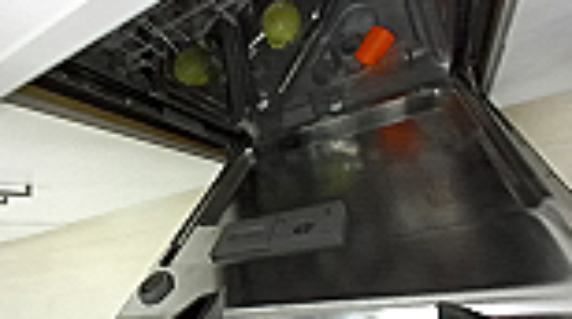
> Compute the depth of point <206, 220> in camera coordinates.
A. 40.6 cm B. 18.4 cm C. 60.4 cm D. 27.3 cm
C.
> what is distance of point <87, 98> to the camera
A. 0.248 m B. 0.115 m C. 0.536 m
C.
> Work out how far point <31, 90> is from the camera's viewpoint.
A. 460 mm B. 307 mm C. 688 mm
A.
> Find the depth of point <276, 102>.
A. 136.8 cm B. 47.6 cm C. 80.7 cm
C.
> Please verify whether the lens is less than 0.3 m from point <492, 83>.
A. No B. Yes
A.
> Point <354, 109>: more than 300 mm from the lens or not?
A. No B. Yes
B.
